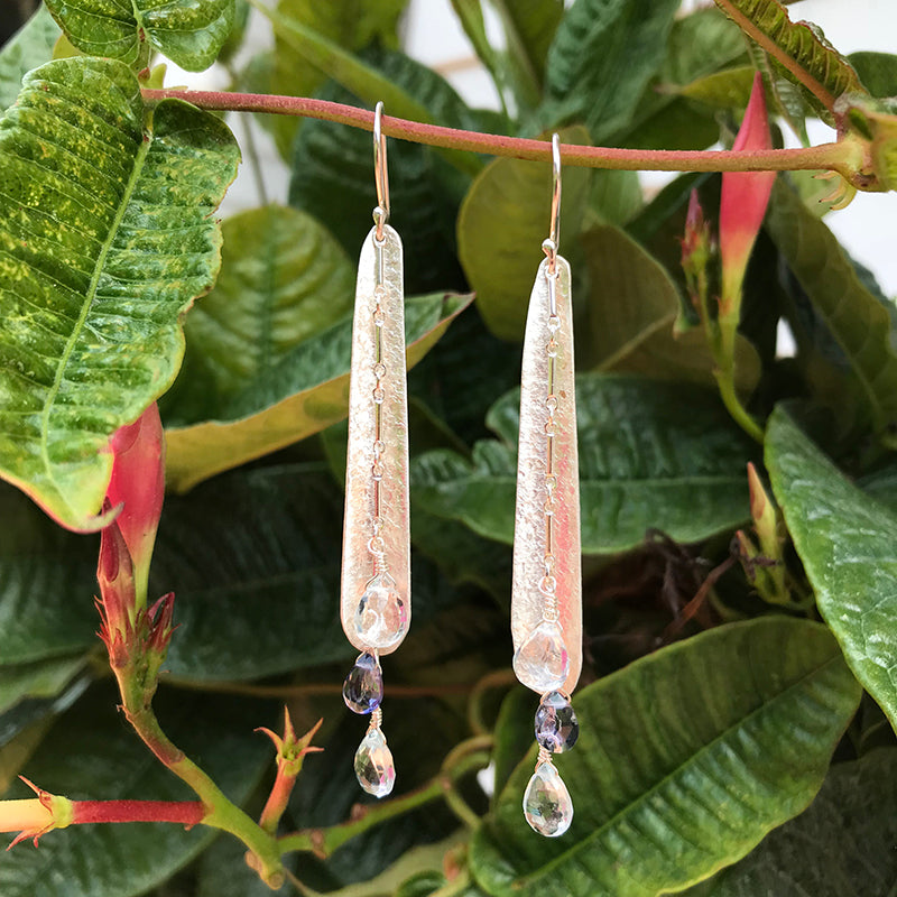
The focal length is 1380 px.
length estimate for the red plant stem at 524,145 ... 0.08 m
the earring at 551,527 estimated length ... 0.07 m
